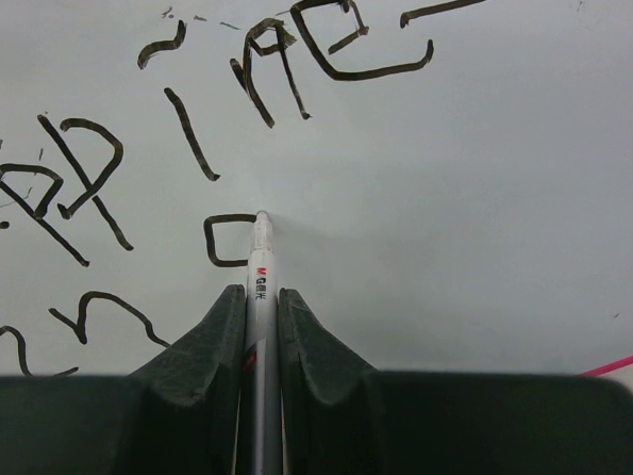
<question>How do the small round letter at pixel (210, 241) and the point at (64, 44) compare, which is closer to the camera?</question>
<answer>Should be the point at (64, 44).</answer>
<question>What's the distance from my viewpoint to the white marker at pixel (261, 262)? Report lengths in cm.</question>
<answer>Around 14.9cm.</answer>
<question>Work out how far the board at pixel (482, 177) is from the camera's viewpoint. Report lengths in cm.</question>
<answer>About 19.6cm.</answer>
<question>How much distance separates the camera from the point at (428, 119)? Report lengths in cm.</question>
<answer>About 17.7cm from the camera.</answer>
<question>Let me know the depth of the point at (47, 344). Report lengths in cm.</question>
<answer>19.5cm.</answer>
